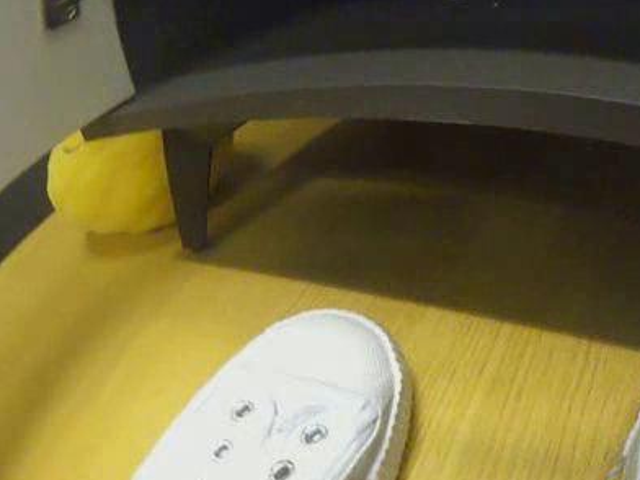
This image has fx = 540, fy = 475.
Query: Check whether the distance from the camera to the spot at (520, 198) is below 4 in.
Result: No
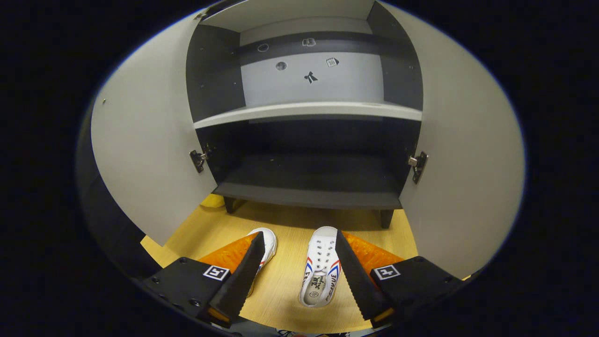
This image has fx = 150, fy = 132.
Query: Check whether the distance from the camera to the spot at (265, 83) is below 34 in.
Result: Yes
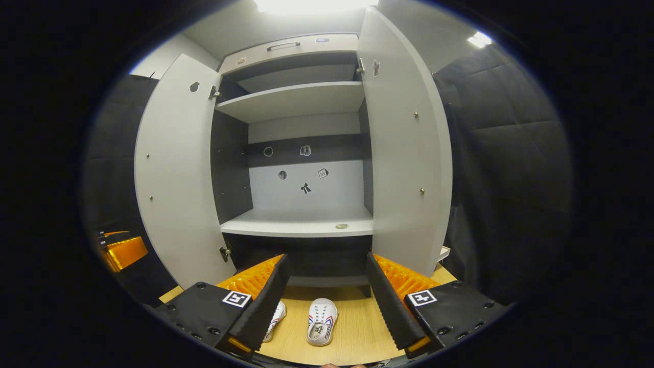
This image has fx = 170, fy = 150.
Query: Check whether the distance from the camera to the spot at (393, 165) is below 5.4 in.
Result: No
